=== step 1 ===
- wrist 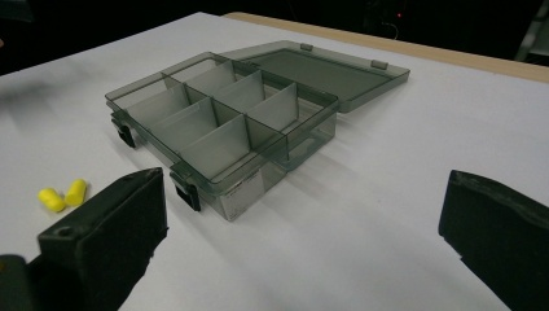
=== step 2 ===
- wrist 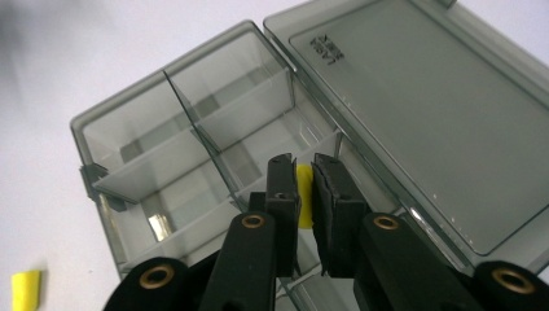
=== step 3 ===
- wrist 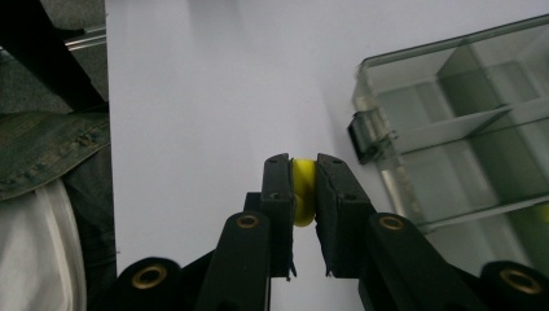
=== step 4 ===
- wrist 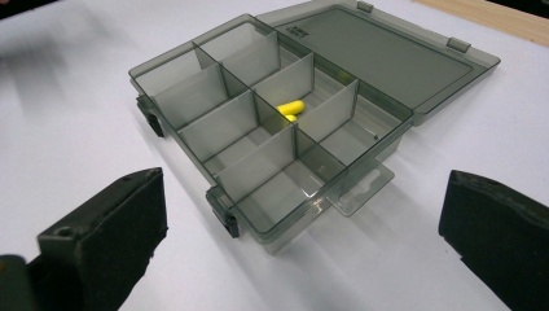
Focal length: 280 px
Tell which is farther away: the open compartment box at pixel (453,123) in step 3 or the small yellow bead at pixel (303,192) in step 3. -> The open compartment box
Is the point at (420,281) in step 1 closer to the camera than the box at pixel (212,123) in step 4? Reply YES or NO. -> YES
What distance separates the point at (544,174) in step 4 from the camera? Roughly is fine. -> 8 inches
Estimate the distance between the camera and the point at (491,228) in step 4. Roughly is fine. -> 3 inches
